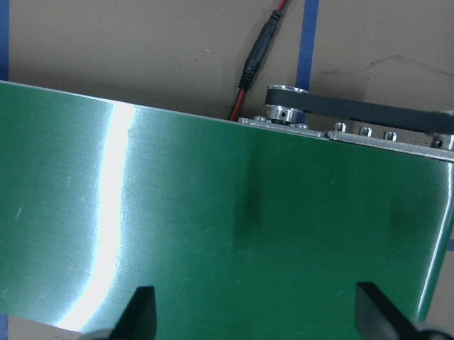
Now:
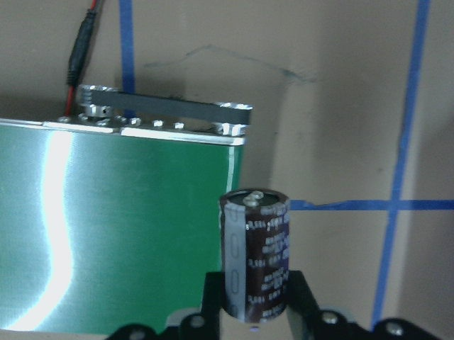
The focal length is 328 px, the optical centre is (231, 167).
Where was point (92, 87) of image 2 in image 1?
[283, 87]
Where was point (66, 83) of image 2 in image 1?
[237, 85]
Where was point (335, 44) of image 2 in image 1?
out of view
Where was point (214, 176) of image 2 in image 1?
[429, 198]
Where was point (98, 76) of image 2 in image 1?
[270, 82]
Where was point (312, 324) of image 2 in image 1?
on the gripper
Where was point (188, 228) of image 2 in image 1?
[384, 259]
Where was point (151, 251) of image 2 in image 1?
[335, 281]
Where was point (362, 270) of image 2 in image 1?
out of view
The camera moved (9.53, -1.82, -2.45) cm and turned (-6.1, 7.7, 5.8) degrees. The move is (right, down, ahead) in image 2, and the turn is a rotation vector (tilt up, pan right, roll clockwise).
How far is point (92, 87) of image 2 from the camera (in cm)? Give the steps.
In image 1: (283, 87)
Lens distortion: small
With the camera's turn undone = (283, 87) rotated by (6.1, -7.7, -5.8) degrees = (229, 47)
Parallax in x = 229 - 92 = 137 px
Pixels from centre = 229 - 231 = -2 px
Depth = (focal length × move right - pixels from centre × move ahead) / parallax = (328 × 9.53 - (-2) × (-2.45)) / 137 = (3125.84 - 4.9) / 137 = 3120.94 / 137 = 22.8 cm
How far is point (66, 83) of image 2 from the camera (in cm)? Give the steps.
In image 1: (237, 85)
Lens distortion: small
With the camera's turn undone = (237, 85) rotated by (6.1, -7.7, -5.8) degrees = (182, 48)
Parallax in x = 182 - 66 = 116 px
Pixels from centre = 182 - 231 = -49 px
Depth = (focal length × move right - pixels from centre × move ahead) / parallax = (328 × 9.53 - (-49) × (-2.45)) / 116 = (3125.84 - 120.05) / 116 = 3005.79 / 116 = 25.9 cm
